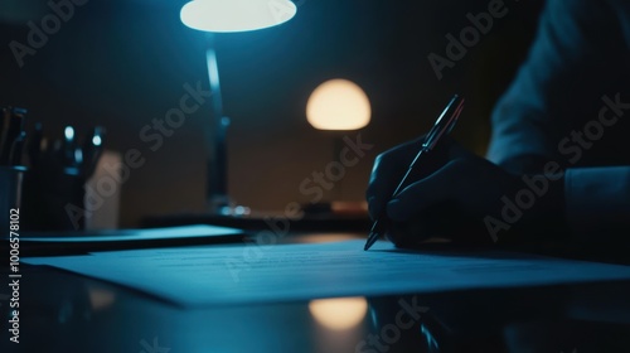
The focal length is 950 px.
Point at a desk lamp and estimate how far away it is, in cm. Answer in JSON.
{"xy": [338, 114], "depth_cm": 231.8}
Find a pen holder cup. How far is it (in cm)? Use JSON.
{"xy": [53, 201], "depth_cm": 112.9}
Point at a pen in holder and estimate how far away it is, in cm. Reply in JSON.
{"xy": [59, 180], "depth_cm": 112.2}
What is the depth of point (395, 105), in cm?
259.4
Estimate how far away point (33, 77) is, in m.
2.133
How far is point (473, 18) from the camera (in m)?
2.676
